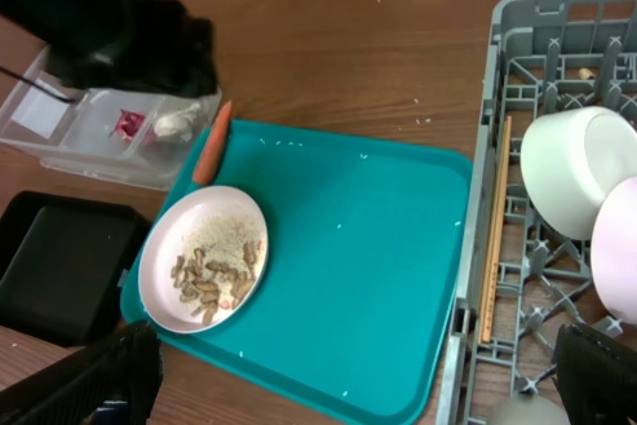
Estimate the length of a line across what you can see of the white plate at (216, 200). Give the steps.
Physical span ~ 18.5 cm
Opposite edges: (162, 326), (245, 194)
Span in the image = sqrt((245 - 162)**2 + (326 - 194)**2) = 156 px
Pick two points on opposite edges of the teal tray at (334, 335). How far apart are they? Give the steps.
Physical span ~ 30.5 cm
Opposite edges: (286, 395), (350, 137)
Span in the image = sqrt((350 - 286)**2 + (395 - 137)**2) = 266 px
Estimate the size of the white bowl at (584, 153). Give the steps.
Physical span ~ 10.6 cm
Opposite edges: (535, 206), (622, 118)
Span in the image = sqrt((622 - 535)**2 + (206 - 118)**2) = 124 px
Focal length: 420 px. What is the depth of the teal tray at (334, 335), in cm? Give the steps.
Depth = focal length * physical span / span in the image = 420 * 30.5 / 266 = 48.2 cm
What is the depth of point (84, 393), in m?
0.069
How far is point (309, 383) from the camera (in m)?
0.433
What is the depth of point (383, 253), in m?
0.467
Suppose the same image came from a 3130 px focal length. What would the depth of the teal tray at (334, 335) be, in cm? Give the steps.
Depth = focal length * physical span / span in the image = 3130 * 30.5 / 266 = 358.9 cm
